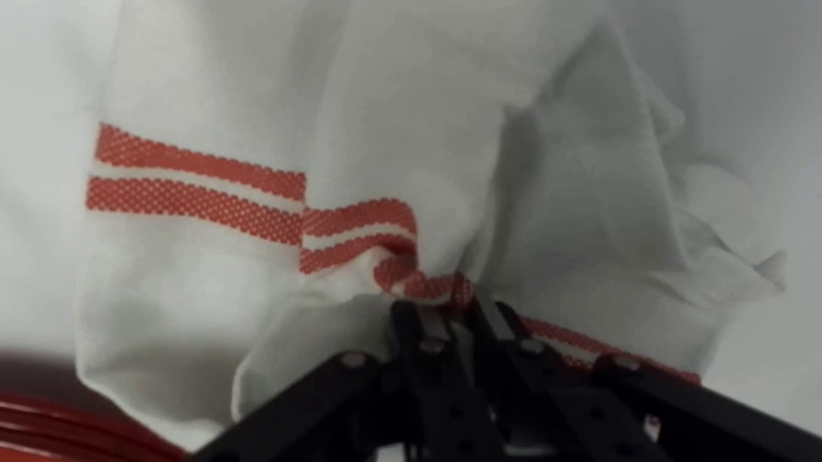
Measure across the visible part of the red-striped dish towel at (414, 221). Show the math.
Physical size: about 19.7 cm
Opposite edges: (87, 221), (760, 221)
Size in the image = 760 - 87 = 673 px
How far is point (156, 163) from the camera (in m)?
0.145
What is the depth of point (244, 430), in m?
0.097
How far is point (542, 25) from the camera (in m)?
0.134
